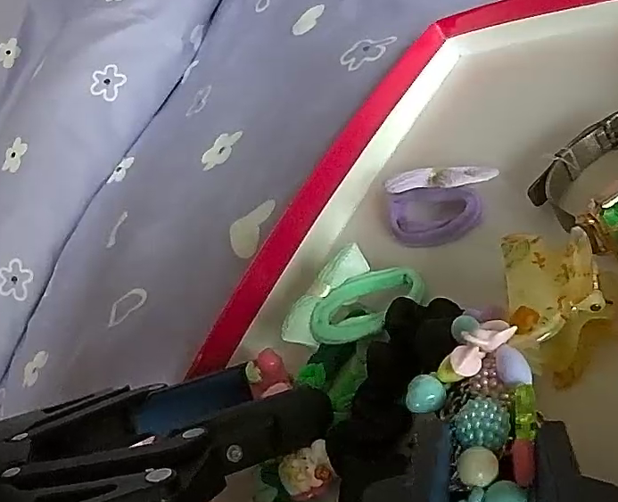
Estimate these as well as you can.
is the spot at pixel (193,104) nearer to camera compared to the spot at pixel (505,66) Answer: no
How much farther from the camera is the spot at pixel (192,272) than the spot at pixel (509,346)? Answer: 8.7 inches
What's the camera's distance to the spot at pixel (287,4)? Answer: 21.4 inches
